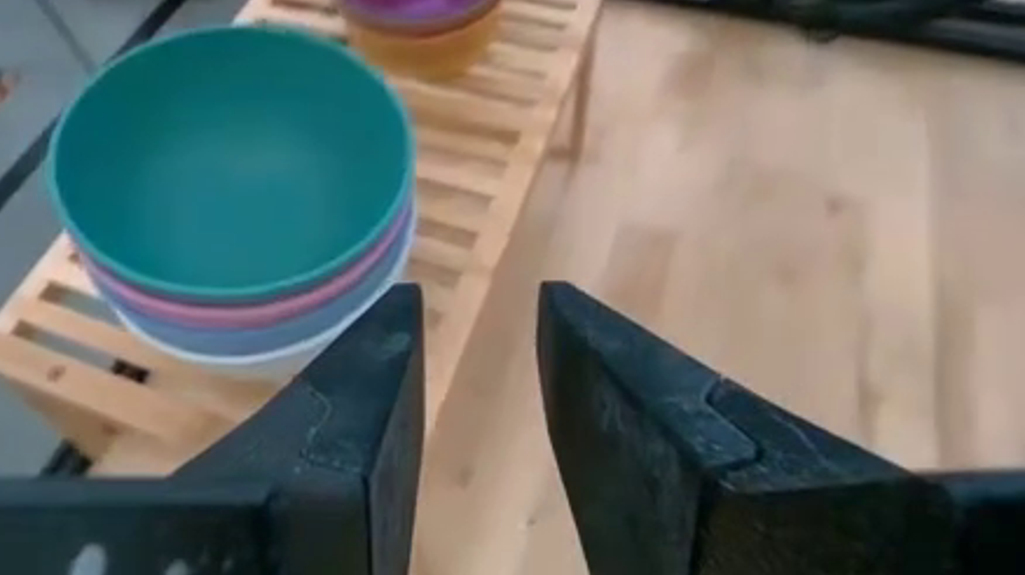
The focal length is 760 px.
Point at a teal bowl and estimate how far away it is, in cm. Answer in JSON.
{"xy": [232, 164], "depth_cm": 36.2}
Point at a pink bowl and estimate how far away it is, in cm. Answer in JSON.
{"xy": [200, 316], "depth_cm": 28.4}
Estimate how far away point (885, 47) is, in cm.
72.6
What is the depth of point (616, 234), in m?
0.619
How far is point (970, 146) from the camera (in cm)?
64.5
